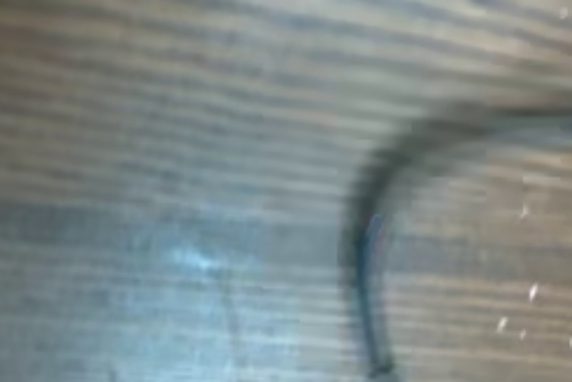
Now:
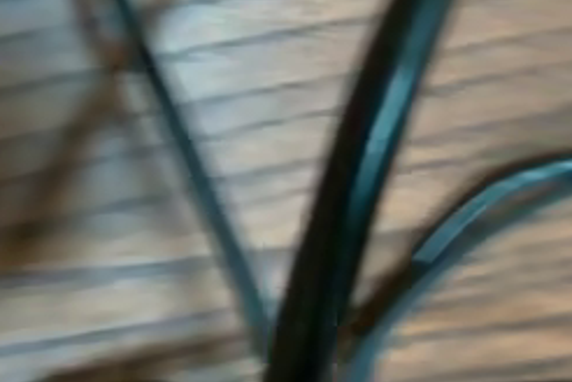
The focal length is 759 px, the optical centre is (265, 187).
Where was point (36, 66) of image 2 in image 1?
out of view
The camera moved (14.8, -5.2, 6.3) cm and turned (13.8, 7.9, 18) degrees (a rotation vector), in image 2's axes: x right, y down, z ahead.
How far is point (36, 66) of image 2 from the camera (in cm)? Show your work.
Match in image 1: out of view, so can't triangulate
Depth: about 12.0 cm
